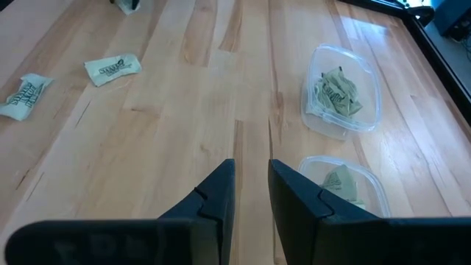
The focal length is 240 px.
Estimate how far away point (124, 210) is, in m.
0.21
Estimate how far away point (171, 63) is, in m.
0.32
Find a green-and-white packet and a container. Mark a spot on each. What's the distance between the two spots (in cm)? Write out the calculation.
Green-and-white packet: pixel (108, 68), depth ≈ 28.8 cm
Container: pixel (327, 51), depth ≈ 35.3 cm
Offset across the image ≈ 29.3 cm
Depth offset = 35.3 - 28.8 = 6.5 cm
Total distance = √(offset across the image² + depth offset²) = √(29.3² + 6.5²) = 30.0 cm
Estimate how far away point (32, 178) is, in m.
0.21
